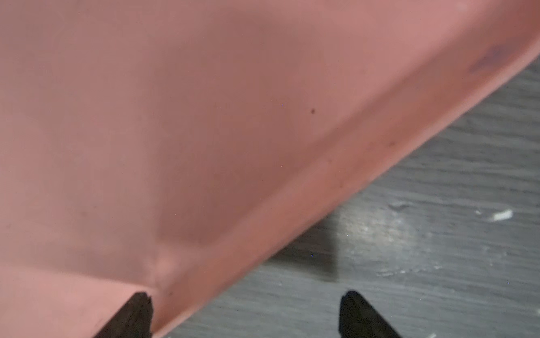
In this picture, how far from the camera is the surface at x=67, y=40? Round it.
Roughly 0.07m
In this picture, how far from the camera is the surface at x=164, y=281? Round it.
Roughly 0.11m
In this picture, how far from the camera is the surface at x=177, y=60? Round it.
Roughly 0.07m
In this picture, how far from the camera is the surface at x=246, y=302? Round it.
Roughly 0.11m
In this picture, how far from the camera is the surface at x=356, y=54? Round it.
Roughly 0.08m
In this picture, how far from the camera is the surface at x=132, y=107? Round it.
Roughly 0.08m
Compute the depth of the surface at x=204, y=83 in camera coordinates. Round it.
Roughly 0.08m
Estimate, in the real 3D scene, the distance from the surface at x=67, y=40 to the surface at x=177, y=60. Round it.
Roughly 0.03m
